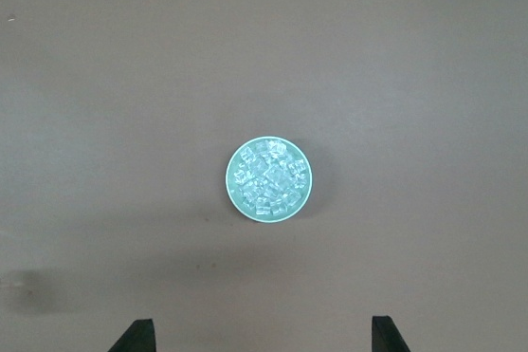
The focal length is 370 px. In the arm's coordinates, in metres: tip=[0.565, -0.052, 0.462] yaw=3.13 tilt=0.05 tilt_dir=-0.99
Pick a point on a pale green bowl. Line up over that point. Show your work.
Pale green bowl: at (236, 164)
Going straight down, the gripper lands at: (286, 207)
Offset right in the image ≈ -0.078 m
Offset up in the image ≈ 0.068 m
Image right, in the arm's axes = (cos(yaw), sin(yaw)) = (cos(3.13), sin(3.13)) = (-1.000, 0.012)
Image up, in the arm's axes = (-sin(yaw), cos(yaw)) = (-0.012, -1.000)
Move = offset right × image right + offset up × image up = -0.078 × (-1.000, 0.012) + 0.068 × (-0.012, -1.000) = (0.077, -0.069) m
New position = tip + move = (0.565, -0.052) + (0.077, -0.069) = (0.642, -0.121) m
Length of the move = √(0.077² + (-0.069)²) = 0.103 m
Lined up to begin with (within 0.02 m)? 0.103 ≥ 0.02, so no
